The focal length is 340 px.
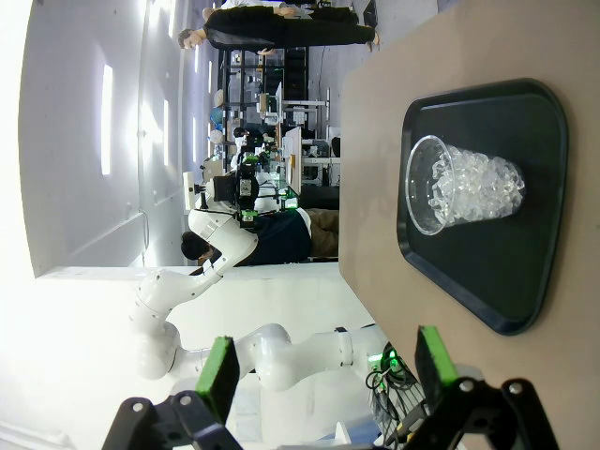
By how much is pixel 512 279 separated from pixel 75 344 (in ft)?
4.644

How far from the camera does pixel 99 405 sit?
1138 mm

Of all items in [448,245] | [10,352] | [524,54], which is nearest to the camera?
[524,54]

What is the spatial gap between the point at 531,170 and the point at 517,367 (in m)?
0.225

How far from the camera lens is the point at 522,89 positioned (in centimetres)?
28.3

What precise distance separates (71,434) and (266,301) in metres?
1.140

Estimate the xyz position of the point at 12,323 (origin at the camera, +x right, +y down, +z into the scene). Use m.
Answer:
(-1.218, 0.381, 1.091)

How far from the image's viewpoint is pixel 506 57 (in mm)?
302

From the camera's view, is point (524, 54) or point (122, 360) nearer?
point (524, 54)

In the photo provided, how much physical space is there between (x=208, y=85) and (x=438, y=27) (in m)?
6.196

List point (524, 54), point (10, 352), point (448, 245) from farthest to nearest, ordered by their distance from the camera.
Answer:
point (10, 352) → point (448, 245) → point (524, 54)

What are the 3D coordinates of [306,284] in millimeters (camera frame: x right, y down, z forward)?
(47, 168, 1178)

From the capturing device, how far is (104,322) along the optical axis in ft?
3.698

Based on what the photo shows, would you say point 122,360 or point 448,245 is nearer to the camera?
point 448,245

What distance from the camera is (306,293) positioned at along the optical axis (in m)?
1.180

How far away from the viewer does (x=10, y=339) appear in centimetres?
108.9

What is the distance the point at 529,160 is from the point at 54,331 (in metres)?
1.532

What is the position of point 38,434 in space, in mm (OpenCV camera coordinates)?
(-1241, 970, 1119)

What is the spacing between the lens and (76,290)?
1112 mm

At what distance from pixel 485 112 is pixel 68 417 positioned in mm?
1742

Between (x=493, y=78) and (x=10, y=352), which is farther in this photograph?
(x=10, y=352)

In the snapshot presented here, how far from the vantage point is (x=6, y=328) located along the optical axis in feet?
3.563

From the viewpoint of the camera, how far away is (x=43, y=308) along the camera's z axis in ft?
3.622
